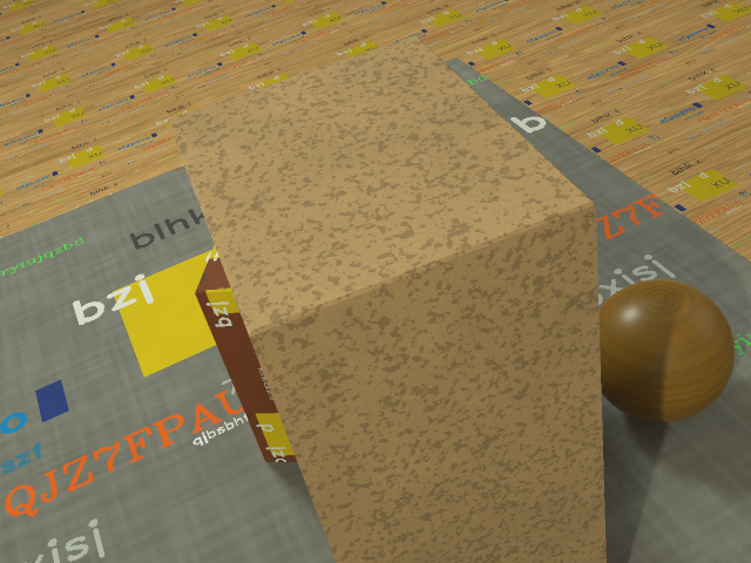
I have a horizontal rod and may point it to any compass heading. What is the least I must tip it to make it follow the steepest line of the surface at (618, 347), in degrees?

50 degrees

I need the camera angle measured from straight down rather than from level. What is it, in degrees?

51 degrees

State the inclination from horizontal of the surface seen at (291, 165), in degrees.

0 degrees

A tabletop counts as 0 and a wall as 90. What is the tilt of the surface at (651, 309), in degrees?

11 degrees

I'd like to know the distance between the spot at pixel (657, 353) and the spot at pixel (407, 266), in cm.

20.9 cm

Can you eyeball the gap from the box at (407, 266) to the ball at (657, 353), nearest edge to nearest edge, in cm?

5.0 cm

